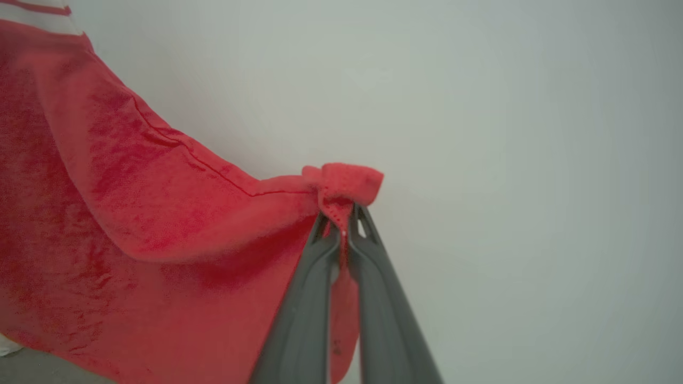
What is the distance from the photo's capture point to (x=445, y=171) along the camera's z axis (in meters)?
0.240

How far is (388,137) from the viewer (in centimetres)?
24.2

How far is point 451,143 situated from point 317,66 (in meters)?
0.138

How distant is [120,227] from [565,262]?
390 mm

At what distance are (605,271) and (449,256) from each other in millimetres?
143

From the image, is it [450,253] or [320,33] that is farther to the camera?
[450,253]

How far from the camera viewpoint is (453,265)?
0.278m

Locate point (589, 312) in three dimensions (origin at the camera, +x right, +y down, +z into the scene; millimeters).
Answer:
(258, 130, 254)

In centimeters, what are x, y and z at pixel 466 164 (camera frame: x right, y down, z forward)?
(11.4, -2.0, 23.3)

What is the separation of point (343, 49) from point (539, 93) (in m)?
0.162

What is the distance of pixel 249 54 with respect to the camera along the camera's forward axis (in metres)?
0.249

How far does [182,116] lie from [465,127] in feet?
1.009

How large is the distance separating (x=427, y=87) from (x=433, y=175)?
0.079 metres

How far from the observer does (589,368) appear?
0.278m

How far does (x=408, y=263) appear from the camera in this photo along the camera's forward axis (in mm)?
292

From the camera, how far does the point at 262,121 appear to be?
0.919 feet

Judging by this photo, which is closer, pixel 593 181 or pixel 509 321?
pixel 593 181

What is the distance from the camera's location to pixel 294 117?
261mm

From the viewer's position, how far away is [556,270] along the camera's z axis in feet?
0.810

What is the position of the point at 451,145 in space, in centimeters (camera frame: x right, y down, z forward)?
(9.9, -3.7, 23.1)

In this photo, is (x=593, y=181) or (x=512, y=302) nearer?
(x=593, y=181)
